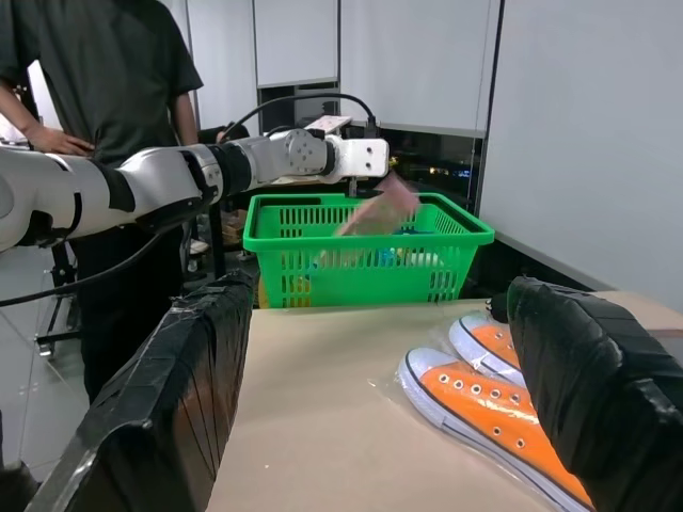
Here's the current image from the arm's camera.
From the camera, how far is the green basket @ 363,256? Give it in cm. No need to be exact. -> The green basket @ 363,256 has a depth from the camera of 65 cm.
How far from the camera would you say pixel 82,104 is? Give it in cm. No need to be exact. -> The camera's distance to pixel 82,104 comes out to 101 cm.
Which of pixel 491,379 and pixel 99,149 is at the greater distance from the camera? -> In terms of distance to the camera, between pixel 491,379 and pixel 99,149 the larger belongs to pixel 99,149.
Looking at this photo, would you say the person @ 96,64 is nearer to the camera than pixel 235,326? Answer yes or no. -> No.
Please report the distance between the lens and pixel 31,131. Give it in cm. No need to be exact. -> Pixel 31,131 appears at a camera distance of 102 cm.
Estimate depth: pixel 36,200. Give it in cm. No need to be exact. -> From the viewpoint of this photo, pixel 36,200 is 27 cm away.
Can you tell how far pixel 320,267 is from the camera? Give it in cm. No need to be exact. -> The camera is separated from pixel 320,267 by 64 cm.
In the actual world, the green basket @ 363,256 is how far from pixel 320,267? Give it in cm. No need to be exact. -> Measured in 3D, the distance from the green basket @ 363,256 to pixel 320,267 is 7 cm.
